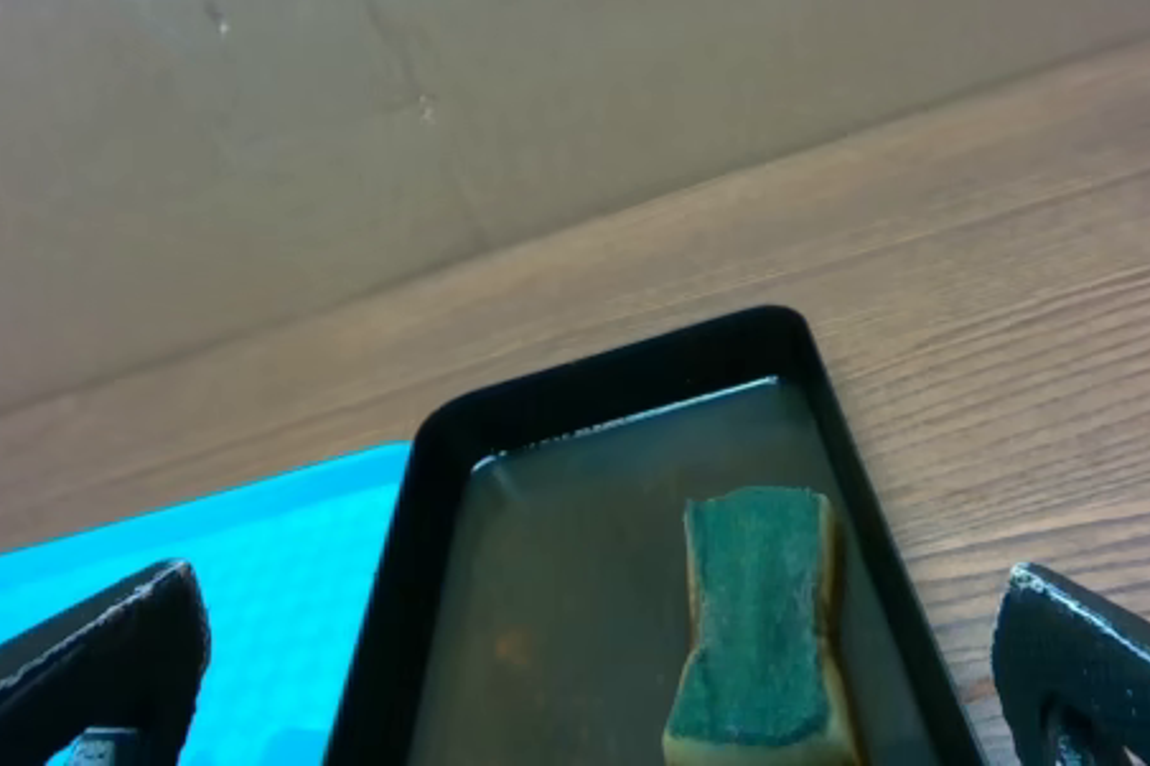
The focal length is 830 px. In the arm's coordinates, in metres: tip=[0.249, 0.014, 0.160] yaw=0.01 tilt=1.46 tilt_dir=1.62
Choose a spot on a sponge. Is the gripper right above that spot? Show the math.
Sponge: pixel (756, 612)
Spot straight below the gripper: below the image
Gap right in the image ≈ 0.000 m
Gap up in the image ≈ 0.106 m
Image right, in the arm's axes = (cos(yaw), sin(yaw)) = (cos(0.01), sin(0.01)) = (1.000, 0.010)
Image up, in the arm's axes = (-sin(yaw), cos(yaw)) = (-0.010, 1.000)
Move = gap right · image right + gap up · image up = 0.000 · (1.000, 0.010) + 0.106 · (-0.010, 1.000) = (-0.001, 0.106) m
Goal = tip + move = (0.249, 0.014) + (-0.001, 0.106) = (0.248, 0.120) m
Length of the move = √((-0.001)² + 0.106²) = 0.106 m
Lined up (within 0.02 m)? 0.106 ≥ 0.02, so no
